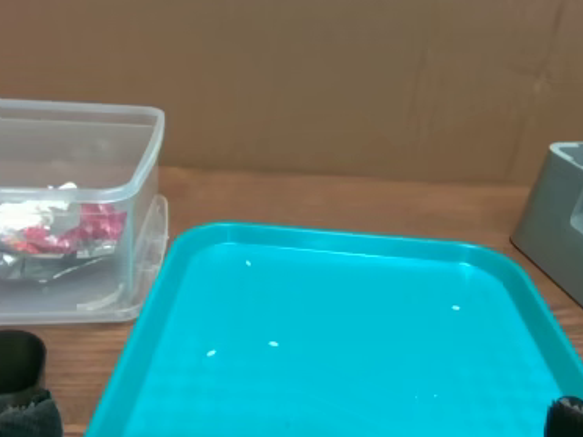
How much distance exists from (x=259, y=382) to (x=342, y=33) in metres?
0.39

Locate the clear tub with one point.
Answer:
(140, 140)

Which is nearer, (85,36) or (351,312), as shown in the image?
(351,312)

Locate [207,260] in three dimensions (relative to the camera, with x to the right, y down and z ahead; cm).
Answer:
(-7.0, 3.6, 43.0)

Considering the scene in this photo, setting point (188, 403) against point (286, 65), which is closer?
point (188, 403)

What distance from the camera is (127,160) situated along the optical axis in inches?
18.17

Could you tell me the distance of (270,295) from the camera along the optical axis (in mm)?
396

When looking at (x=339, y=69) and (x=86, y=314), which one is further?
(x=339, y=69)

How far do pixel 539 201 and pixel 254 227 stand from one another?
0.27 metres

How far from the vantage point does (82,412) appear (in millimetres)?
292

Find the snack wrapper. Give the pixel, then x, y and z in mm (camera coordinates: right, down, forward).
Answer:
[52, 243], at (-149, 16, 320)

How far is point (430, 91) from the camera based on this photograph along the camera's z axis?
1.920 ft

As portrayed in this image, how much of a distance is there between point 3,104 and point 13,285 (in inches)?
7.05

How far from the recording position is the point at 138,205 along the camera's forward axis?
331 millimetres

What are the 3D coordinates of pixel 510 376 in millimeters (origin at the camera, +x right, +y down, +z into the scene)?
(150, 108, 339)

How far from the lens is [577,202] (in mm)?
435

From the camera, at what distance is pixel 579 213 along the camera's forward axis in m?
0.44

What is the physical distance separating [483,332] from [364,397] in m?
0.12

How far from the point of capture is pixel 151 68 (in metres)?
0.55
